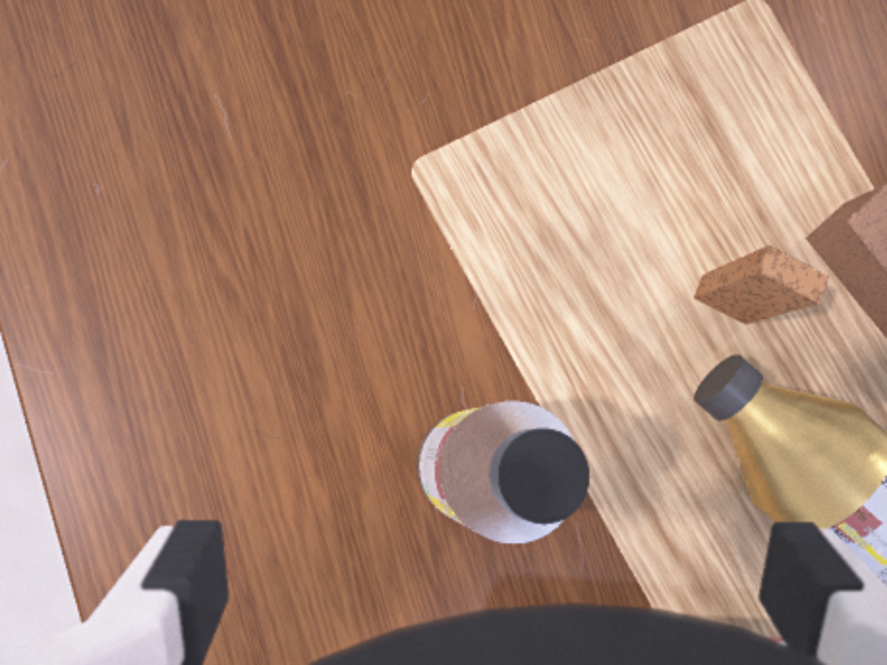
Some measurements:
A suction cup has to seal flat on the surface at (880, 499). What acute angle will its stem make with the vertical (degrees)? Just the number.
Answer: 10
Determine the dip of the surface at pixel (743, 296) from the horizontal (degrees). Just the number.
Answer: 90
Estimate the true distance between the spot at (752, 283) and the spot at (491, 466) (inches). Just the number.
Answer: 7
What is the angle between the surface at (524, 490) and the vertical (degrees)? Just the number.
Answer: 90
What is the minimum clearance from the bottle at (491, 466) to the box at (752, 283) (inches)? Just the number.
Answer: 5
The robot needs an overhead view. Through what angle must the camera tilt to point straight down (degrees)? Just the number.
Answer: 12
